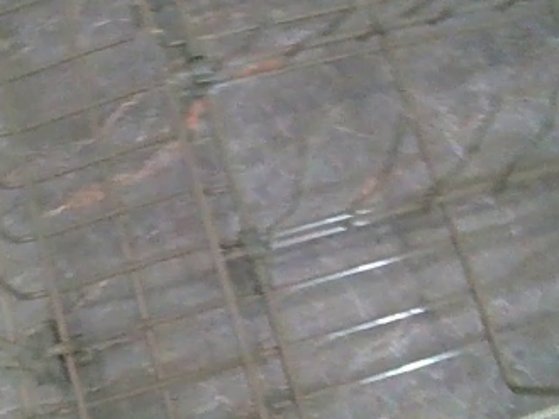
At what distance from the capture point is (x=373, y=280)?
38.6cm

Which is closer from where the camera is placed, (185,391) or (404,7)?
(185,391)

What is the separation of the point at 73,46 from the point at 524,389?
0.325 metres

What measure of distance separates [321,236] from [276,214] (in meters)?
0.028

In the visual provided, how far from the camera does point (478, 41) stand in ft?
1.446

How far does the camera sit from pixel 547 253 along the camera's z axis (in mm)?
409

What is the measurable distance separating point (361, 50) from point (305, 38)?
36 millimetres

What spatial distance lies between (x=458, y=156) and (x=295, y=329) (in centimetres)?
14.6

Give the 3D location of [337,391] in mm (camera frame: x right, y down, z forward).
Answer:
(31, 99, 365)

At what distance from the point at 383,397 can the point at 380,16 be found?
234 mm

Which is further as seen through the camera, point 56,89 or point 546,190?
point 546,190

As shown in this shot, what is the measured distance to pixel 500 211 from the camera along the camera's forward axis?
41.1cm

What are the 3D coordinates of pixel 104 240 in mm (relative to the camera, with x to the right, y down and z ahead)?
(-98, 17, 364)

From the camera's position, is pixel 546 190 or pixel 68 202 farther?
pixel 546 190

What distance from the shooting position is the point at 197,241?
0.374m

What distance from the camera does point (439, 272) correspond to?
15.52 inches

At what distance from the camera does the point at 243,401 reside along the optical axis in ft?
1.164

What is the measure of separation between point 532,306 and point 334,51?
0.192 m

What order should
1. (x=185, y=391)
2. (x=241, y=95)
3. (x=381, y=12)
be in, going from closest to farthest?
(x=185, y=391), (x=241, y=95), (x=381, y=12)

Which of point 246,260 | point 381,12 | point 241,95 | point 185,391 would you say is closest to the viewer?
point 185,391

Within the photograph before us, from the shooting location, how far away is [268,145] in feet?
1.301

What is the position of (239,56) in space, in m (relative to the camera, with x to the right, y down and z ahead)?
(-0.025, -0.092, 0.408)

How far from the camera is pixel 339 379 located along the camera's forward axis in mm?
367
